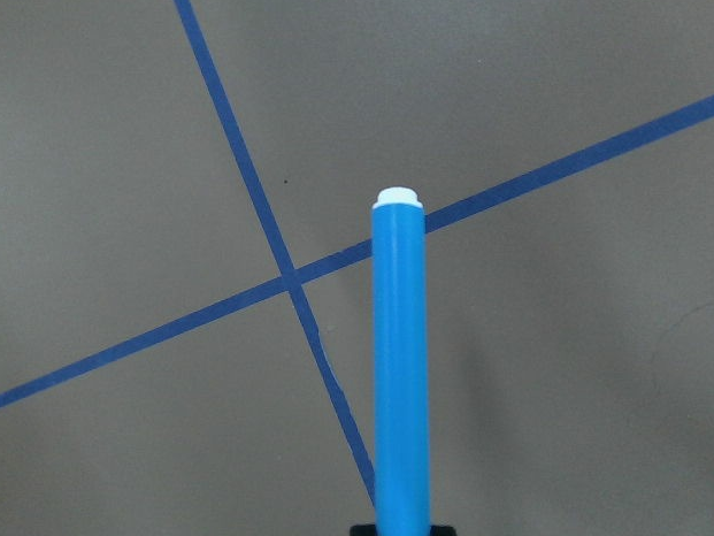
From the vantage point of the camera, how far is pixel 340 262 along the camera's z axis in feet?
1.057

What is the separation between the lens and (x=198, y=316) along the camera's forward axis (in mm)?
354

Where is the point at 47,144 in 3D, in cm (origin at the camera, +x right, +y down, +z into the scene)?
(-21.7, -8.7, 37.1)

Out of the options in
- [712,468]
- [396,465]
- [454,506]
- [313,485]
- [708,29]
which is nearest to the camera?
[396,465]

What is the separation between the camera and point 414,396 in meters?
0.143

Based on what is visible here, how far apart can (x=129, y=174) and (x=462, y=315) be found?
23.7 centimetres

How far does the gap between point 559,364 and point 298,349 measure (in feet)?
0.510

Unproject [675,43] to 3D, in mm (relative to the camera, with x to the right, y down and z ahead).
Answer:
(158, -112, 262)

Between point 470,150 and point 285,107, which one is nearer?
point 470,150

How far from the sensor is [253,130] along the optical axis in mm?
328

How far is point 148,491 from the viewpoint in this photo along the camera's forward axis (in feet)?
1.251

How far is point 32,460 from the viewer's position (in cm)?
40.9

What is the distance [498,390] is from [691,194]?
0.473 ft

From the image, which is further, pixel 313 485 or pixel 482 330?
pixel 313 485

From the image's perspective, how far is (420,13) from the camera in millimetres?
293

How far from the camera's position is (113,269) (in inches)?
14.49

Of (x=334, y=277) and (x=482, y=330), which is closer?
(x=482, y=330)

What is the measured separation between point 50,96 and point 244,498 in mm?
307

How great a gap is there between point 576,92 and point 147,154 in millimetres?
264

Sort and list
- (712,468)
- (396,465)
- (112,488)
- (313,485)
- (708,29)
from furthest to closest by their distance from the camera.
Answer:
(112,488) → (313,485) → (712,468) → (708,29) → (396,465)

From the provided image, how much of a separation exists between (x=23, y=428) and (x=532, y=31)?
1.470 feet

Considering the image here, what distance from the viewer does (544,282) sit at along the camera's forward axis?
292mm

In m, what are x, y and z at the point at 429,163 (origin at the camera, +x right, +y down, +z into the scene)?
(0.041, -0.059, 0.301)
